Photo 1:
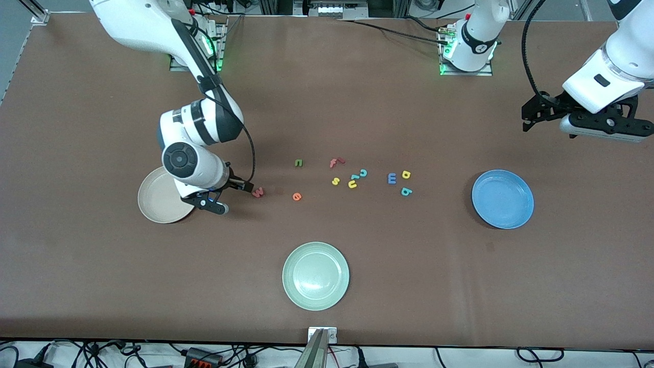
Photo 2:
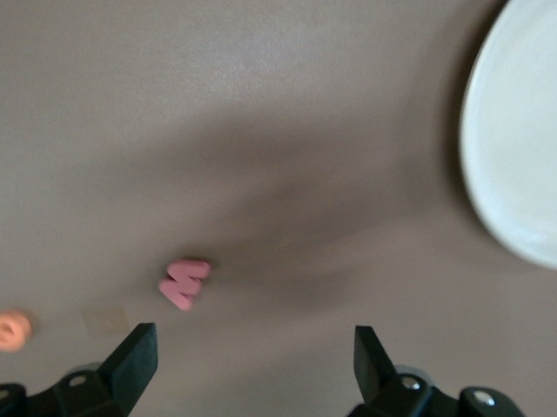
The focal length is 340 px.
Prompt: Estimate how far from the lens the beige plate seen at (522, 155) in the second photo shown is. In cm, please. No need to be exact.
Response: Depth: 21cm.

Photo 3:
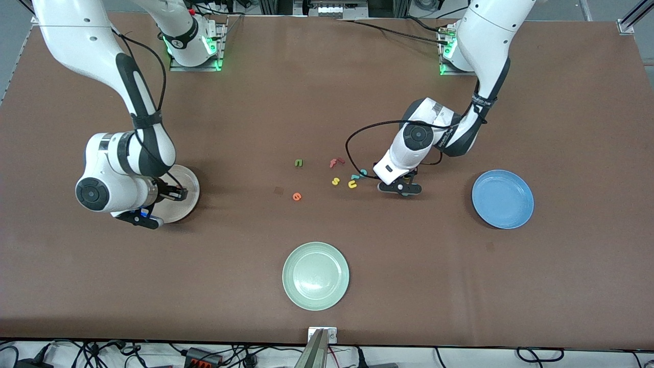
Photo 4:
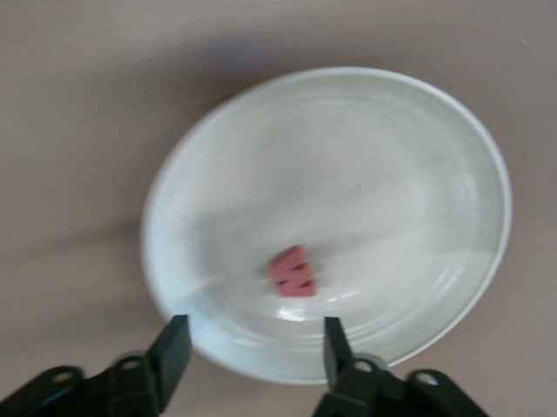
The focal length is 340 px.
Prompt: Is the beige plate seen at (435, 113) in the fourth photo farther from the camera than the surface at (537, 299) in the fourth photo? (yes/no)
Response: No.

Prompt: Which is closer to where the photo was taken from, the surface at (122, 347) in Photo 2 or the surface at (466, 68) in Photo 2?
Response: It looks like the surface at (122, 347) in Photo 2 is nearer.

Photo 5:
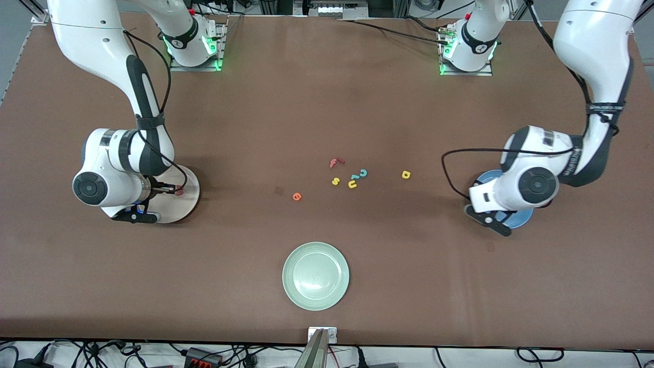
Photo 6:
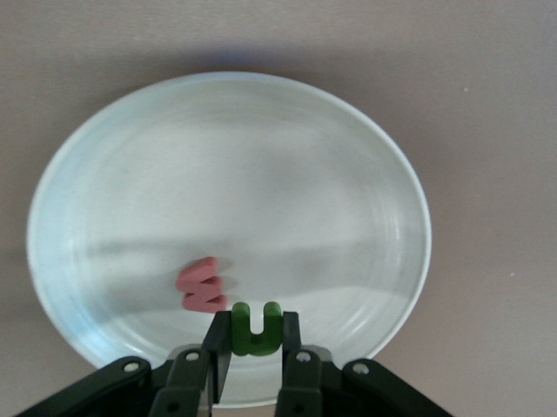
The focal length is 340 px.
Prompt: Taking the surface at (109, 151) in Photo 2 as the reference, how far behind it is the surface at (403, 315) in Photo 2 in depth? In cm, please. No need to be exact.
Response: 5cm farther.

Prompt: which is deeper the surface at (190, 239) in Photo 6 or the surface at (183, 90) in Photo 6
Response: Farther: the surface at (190, 239) in Photo 6

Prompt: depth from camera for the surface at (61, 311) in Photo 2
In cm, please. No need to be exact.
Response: It's about 23cm away.

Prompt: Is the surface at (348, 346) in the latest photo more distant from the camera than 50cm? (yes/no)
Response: No.

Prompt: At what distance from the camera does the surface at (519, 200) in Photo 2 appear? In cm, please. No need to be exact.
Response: Maybe 22cm.

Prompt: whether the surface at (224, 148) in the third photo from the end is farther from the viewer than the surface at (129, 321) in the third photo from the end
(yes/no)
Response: No.

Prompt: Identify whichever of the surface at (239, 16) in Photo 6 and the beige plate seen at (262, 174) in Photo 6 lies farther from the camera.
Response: It would be the beige plate seen at (262, 174) in Photo 6.

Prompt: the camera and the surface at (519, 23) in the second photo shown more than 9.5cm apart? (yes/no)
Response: Yes.

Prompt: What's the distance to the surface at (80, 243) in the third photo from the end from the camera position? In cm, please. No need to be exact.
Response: About 20cm.

